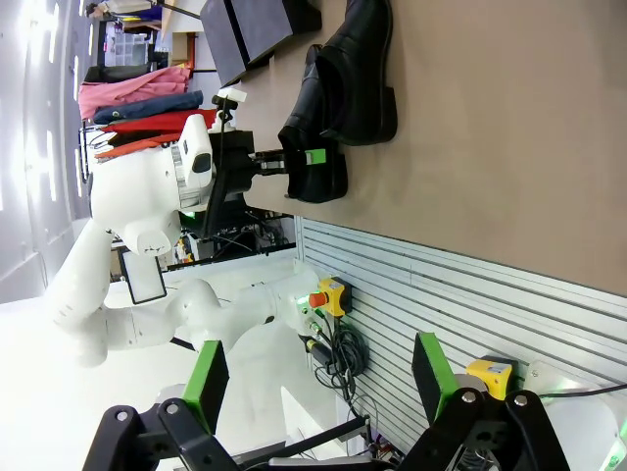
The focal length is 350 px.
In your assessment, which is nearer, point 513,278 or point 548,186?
point 548,186

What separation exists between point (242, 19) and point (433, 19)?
1.541 feet

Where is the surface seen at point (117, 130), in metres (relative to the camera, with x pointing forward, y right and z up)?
(1.727, -1.105, 0.637)

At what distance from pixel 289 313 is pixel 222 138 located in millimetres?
623

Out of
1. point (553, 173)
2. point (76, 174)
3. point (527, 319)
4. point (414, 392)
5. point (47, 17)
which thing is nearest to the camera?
point (553, 173)

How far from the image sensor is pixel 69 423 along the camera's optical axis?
1.226m

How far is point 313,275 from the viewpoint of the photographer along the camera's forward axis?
3.341 feet

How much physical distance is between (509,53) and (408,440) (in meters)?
0.849

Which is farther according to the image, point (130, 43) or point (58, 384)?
point (130, 43)

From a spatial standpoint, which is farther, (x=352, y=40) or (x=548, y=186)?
(x=352, y=40)

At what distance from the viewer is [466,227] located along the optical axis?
0.391 metres

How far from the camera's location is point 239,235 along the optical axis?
3674mm

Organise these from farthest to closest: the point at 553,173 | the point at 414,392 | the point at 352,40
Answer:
the point at 414,392 > the point at 352,40 > the point at 553,173

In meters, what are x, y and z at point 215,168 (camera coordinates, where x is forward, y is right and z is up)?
(0.451, -0.129, 0.099)

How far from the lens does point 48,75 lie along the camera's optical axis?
12.089 feet

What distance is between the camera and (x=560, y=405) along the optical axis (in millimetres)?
380

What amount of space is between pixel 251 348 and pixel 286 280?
61.3 cm

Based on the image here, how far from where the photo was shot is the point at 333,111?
1.464 feet

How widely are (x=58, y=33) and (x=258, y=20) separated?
19.024ft

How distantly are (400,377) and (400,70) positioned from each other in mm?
653

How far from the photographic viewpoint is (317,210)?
70.1 centimetres

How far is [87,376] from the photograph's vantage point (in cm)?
130.3

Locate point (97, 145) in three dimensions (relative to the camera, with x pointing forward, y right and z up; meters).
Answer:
(1.728, -1.236, 0.558)
